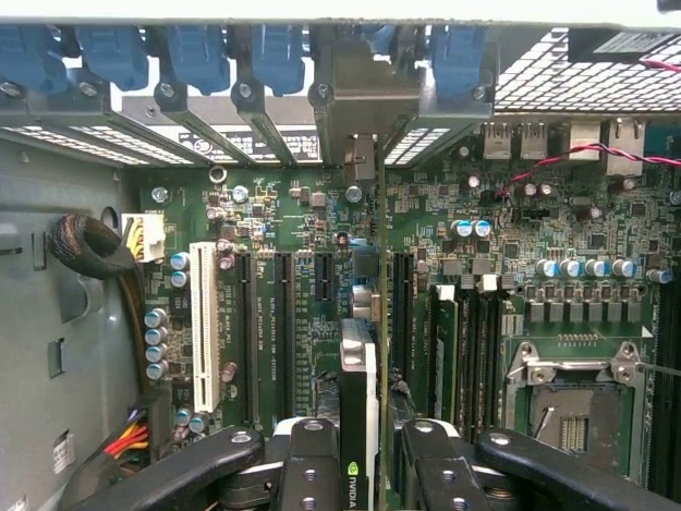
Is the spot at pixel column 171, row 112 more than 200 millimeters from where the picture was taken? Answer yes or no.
no
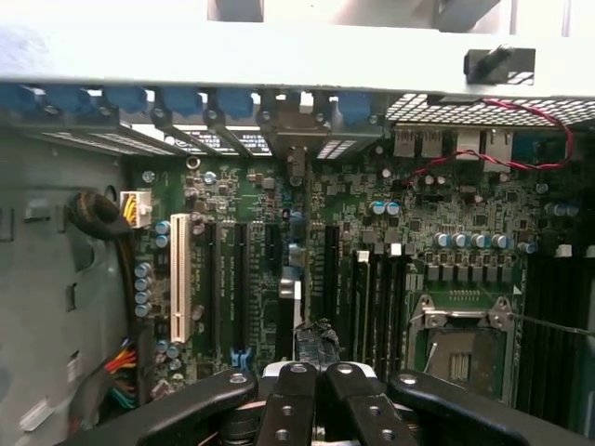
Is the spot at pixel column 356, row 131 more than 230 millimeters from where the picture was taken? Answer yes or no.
no
